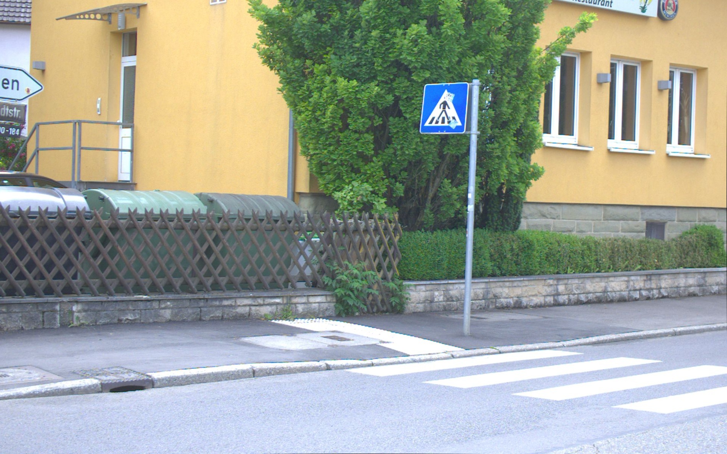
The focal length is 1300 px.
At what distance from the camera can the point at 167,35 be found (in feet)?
71.2

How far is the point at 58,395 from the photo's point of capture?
33.8ft

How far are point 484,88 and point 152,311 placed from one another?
177 inches

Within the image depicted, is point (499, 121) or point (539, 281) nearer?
point (499, 121)

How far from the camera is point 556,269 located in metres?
19.6

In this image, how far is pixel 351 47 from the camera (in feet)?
54.2

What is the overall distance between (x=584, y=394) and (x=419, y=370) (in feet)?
6.55

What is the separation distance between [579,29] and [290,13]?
20.5 feet

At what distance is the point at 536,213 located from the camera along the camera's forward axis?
824 inches

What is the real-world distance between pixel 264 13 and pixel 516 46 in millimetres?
3365

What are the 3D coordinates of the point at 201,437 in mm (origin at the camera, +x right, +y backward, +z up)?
(-1095, -8878, -1465)

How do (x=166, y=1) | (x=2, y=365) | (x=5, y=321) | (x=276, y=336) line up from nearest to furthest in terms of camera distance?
(x=2, y=365) → (x=5, y=321) → (x=276, y=336) → (x=166, y=1)

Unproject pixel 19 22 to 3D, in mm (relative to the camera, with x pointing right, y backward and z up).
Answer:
(-12754, -48369, 7424)

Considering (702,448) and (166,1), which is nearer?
(702,448)

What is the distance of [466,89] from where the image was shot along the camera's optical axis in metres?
15.1

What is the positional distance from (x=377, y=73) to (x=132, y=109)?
7943 millimetres

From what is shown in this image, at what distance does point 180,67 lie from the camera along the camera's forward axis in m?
21.3

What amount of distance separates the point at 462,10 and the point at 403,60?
100cm

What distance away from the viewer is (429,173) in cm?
1731

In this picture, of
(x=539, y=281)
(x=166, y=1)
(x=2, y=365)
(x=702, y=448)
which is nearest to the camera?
(x=702, y=448)

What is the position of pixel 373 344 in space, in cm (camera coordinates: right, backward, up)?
(14, -1389, -130)

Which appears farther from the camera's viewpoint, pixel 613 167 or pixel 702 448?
pixel 613 167

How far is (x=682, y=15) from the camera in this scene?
22.7 metres
